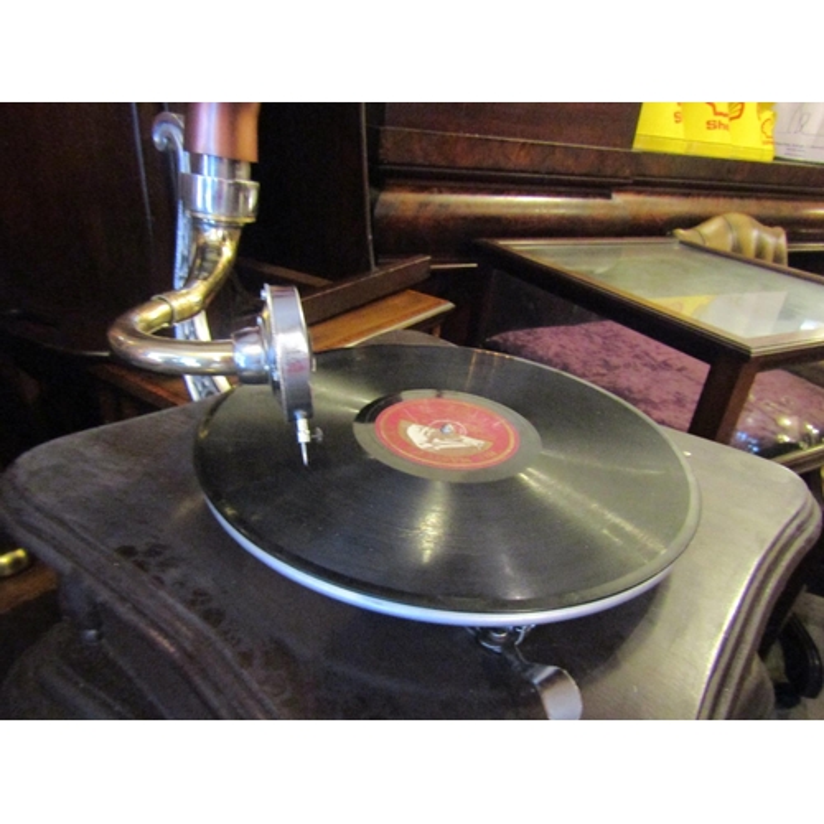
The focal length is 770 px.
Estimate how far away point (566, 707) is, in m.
0.302
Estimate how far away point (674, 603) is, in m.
0.360
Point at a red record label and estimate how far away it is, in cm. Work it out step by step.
Location: (447, 434)
Edges: (374, 424), (518, 444)
Size in the image = sqrt((518 - 374)^2 + (444 - 424)^2) = 145 px
Physical size: about 7.7 cm
Distance = focal length * physical size / size in the image = 770 * 7.7 / 145 = 40.9 cm
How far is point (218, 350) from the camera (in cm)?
33.6
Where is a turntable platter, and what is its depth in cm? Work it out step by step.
Location: (452, 490)
Edges: (195, 455), (694, 515)
Size in the image = sqrt((694 - 195)^2 + (515 - 455)^2) = 503 px
Physical size: about 23.7 cm
Distance = focal length * physical size / size in the image = 770 * 23.7 / 503 = 36.3 cm
